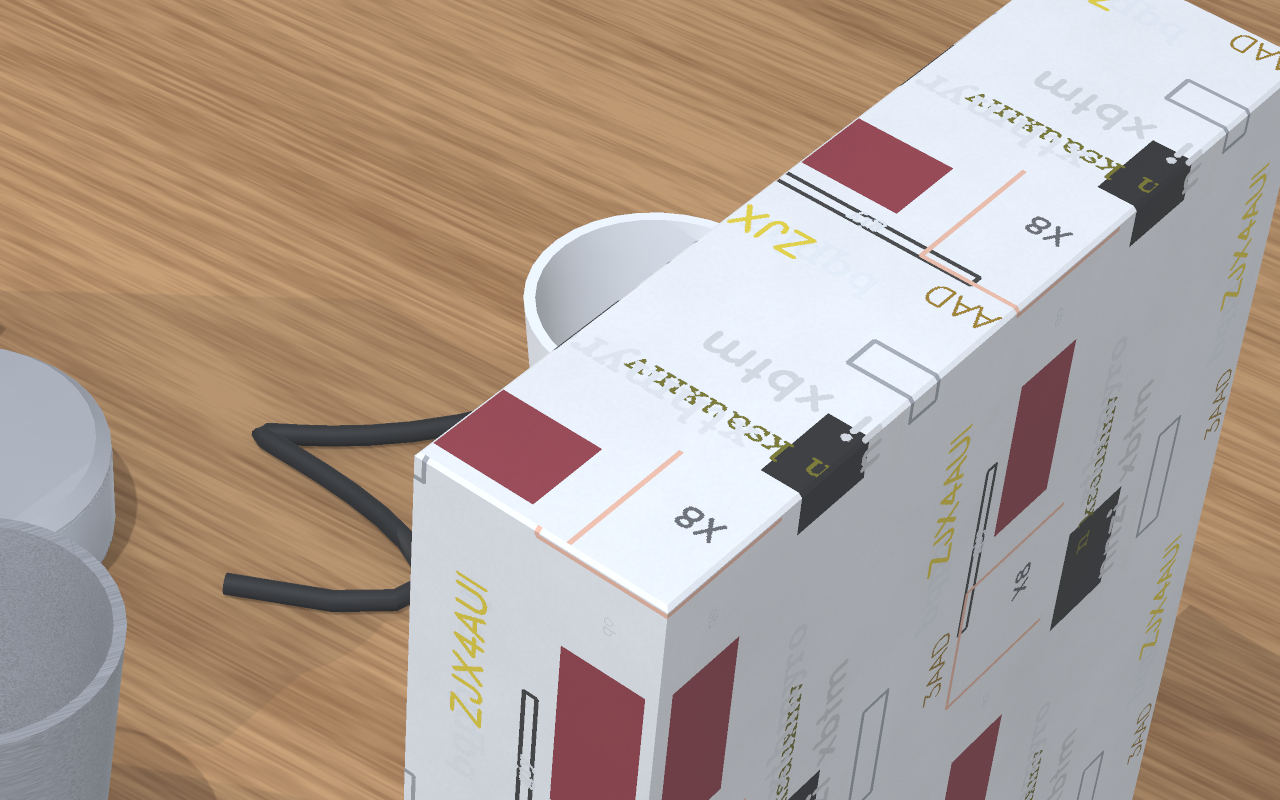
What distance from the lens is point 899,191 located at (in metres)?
0.666

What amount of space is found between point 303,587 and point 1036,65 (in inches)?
13.07

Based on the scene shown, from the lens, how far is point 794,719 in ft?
2.135

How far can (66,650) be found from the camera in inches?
33.31

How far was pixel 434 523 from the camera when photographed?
2.009 feet

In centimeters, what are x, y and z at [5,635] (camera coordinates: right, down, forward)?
(-15.2, 5.7, 85.2)

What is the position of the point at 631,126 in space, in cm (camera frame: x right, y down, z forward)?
(-0.3, -8.7, 112.7)

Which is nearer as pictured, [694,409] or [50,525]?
[694,409]

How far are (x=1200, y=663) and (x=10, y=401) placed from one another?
33.2cm

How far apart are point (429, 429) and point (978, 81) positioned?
1.142 feet

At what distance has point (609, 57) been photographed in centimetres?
115.3

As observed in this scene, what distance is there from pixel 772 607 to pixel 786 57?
562 millimetres

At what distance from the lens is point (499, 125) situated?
1.123 meters

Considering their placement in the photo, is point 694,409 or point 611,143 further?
point 611,143

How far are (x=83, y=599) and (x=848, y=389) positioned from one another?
0.271 meters

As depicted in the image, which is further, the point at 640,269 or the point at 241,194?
the point at 241,194

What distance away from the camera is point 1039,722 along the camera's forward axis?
2.523 feet

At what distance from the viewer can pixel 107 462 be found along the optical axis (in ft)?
3.127

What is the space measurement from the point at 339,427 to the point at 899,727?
1.121 ft

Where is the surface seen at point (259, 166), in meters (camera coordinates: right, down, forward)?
(-0.118, -0.072, 1.100)

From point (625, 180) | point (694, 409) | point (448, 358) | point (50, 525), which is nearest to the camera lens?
point (694, 409)

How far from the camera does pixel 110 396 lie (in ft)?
3.342

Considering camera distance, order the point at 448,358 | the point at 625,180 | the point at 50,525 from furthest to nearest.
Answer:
the point at 625,180 > the point at 448,358 > the point at 50,525
